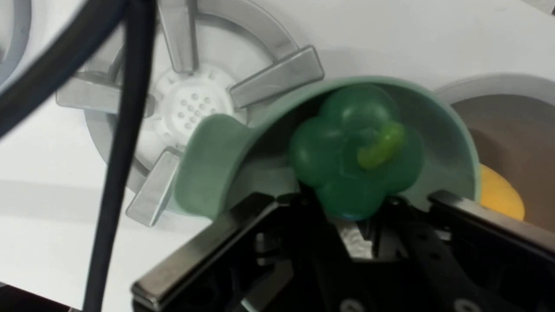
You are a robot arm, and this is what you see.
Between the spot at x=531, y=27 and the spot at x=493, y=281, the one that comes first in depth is the spot at x=493, y=281.
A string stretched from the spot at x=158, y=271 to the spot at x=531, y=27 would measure 0.215 m.
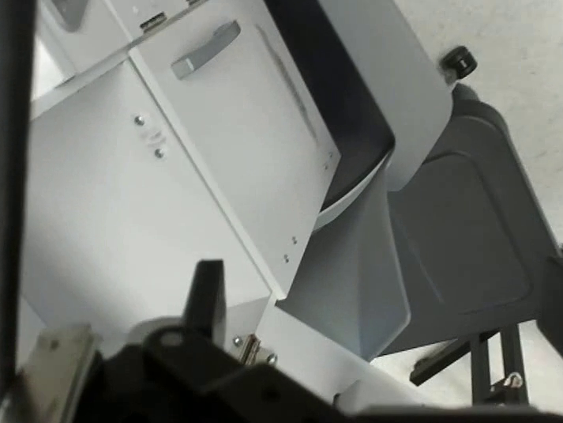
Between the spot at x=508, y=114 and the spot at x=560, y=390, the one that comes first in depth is the spot at x=508, y=114.
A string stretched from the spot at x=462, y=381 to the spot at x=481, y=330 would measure 0.547 m.
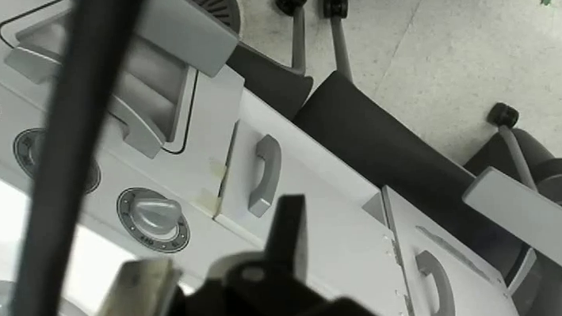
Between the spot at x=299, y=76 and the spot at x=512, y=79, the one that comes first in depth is the spot at x=299, y=76.
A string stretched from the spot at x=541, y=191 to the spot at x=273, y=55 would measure 0.636 m.
